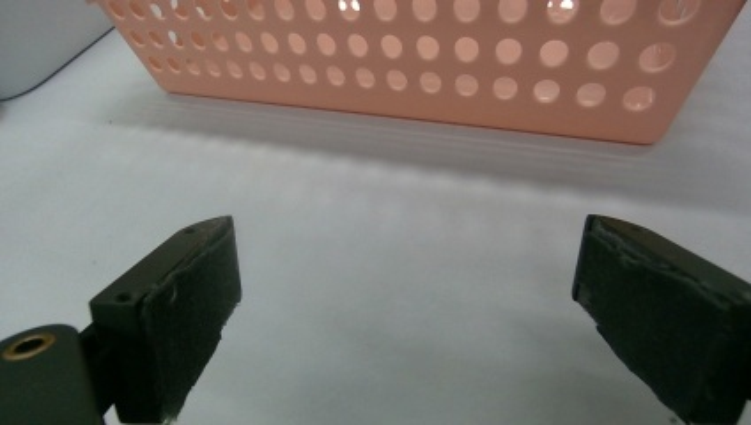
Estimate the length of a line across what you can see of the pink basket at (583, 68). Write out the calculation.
Real size ≈ 26.1 cm
Edge pixels: (149, 71), (702, 71)
Size in pixels = 702 - 149 = 553 px
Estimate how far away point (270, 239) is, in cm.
15.1
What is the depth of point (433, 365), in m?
0.11
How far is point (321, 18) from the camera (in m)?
0.15
